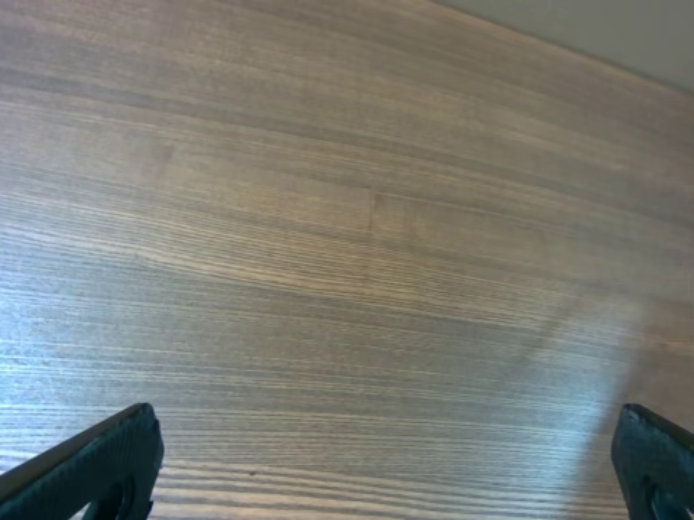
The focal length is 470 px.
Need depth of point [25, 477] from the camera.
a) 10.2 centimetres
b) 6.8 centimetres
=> b) 6.8 centimetres
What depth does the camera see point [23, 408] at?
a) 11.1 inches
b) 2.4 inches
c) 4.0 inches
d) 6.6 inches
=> a) 11.1 inches
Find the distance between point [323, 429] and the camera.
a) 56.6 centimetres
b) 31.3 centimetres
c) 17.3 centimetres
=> b) 31.3 centimetres
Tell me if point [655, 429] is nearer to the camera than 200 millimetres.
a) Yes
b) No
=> a) Yes
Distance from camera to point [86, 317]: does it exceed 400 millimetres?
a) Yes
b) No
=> b) No
